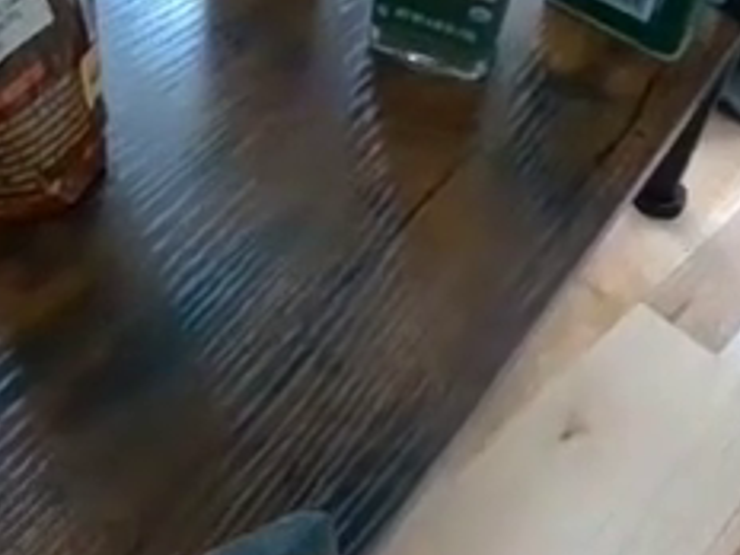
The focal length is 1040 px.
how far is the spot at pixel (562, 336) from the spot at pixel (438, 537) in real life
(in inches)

Approx. 4.7 in

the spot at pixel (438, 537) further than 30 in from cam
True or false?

False

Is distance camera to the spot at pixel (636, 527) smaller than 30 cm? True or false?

False

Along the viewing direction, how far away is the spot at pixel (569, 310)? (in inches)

Approx. 18.1 in

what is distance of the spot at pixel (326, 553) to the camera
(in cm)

Approx. 10.8 cm

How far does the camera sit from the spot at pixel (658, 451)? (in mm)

Approx. 410 mm

